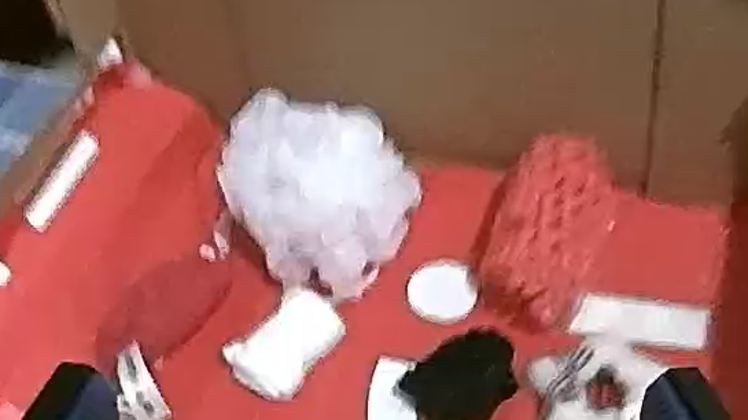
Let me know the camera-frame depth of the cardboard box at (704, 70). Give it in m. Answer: 0.345m or so.
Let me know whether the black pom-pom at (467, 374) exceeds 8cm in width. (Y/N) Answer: N
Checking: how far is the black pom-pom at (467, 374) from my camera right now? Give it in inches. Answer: 12.7in, roughly.
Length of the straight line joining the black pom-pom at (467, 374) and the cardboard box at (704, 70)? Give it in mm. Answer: It's about 163mm.
